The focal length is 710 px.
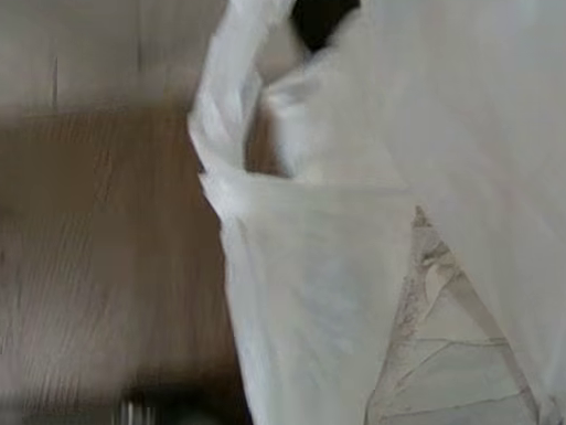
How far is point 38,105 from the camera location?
34.72 inches

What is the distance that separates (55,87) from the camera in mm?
878

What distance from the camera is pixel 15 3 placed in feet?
2.98

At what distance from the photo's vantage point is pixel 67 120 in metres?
0.87

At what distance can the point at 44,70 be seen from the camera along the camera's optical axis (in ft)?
2.90

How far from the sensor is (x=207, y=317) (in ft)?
2.60

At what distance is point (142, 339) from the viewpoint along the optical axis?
2.676 feet

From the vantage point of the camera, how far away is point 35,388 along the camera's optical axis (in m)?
0.85

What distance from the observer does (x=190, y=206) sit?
0.81 metres

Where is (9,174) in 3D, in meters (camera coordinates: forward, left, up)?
(0.883, 0.295, 0.043)
